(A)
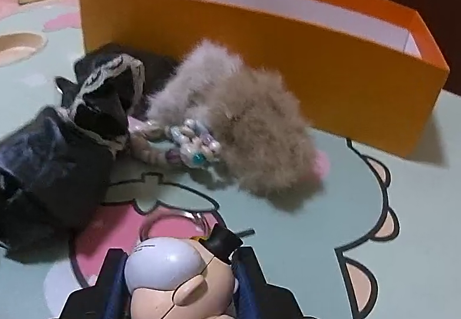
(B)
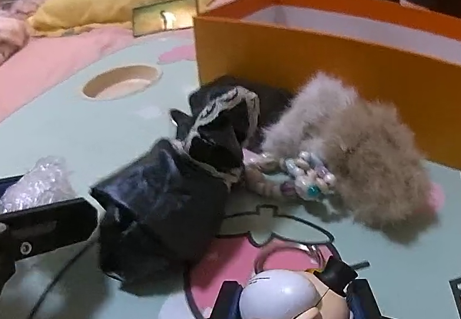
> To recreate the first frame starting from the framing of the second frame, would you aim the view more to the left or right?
right
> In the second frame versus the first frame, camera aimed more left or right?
left
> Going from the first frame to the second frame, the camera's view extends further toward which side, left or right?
left
